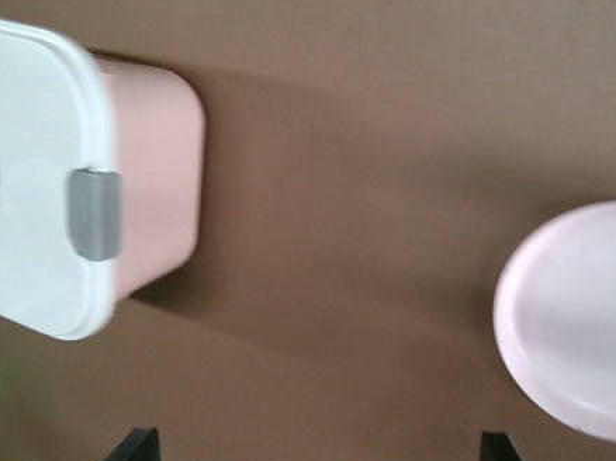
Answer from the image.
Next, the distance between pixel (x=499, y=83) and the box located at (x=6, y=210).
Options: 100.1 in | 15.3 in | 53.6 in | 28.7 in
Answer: 15.3 in
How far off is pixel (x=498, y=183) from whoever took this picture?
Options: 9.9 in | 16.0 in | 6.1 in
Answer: 16.0 in
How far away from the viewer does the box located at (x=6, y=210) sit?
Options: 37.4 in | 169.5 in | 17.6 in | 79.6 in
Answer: 17.6 in
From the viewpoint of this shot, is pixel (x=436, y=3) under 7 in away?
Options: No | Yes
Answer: No
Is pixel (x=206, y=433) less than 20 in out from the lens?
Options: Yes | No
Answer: No
